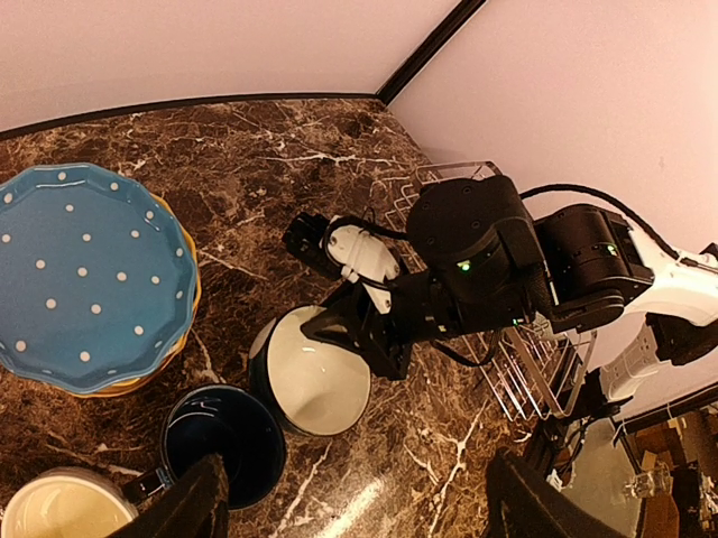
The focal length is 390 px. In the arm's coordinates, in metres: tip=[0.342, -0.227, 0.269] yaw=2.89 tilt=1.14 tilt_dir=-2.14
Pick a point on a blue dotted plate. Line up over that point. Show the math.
Blue dotted plate: pixel (98, 268)
Going straight down, the gripper lands at: (184, 487)
Gap right in the picture ~ -0.110 m
Gap up in the picture ~ 0.142 m
Picture right, in the arm's axes = (cos(yaw), sin(yaw)) = (cos(2.89), sin(2.89)) = (-0.969, 0.249)
Picture up, in the arm's axes = (-sin(yaw), cos(yaw)) = (-0.249, -0.969)
Move = gap right * picture right + gap up * picture up = -0.110 * (-0.969, 0.249) + 0.142 * (-0.249, -0.969) = (0.071, -0.165) m
Goal = tip + move = (0.342, -0.227) + (0.071, -0.165) = (0.413, -0.392) m
Length of the move = sqrt(0.071**2 + (-0.165)**2) = 0.180 m
Lined up to begin with (within 0.02 m)? 0.180 >= 0.02, so no
